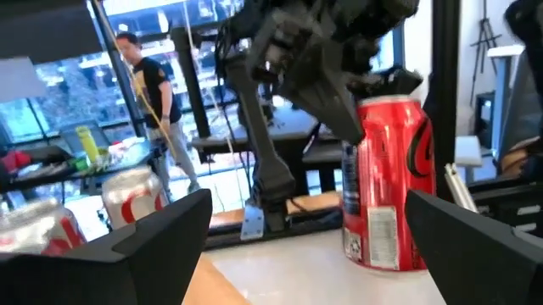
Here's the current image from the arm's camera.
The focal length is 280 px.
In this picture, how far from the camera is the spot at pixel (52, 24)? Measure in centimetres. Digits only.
287.5

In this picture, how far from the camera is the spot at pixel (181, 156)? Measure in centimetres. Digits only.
248.7

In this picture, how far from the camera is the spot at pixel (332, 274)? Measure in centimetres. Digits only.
47.9

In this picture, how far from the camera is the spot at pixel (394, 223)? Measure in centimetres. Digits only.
17.1

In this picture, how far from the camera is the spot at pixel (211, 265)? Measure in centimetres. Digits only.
33.2

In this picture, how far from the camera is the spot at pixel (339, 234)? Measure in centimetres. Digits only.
57.8

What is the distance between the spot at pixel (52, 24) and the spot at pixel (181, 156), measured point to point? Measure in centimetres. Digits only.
208.5

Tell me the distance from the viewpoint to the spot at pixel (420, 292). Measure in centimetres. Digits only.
41.3

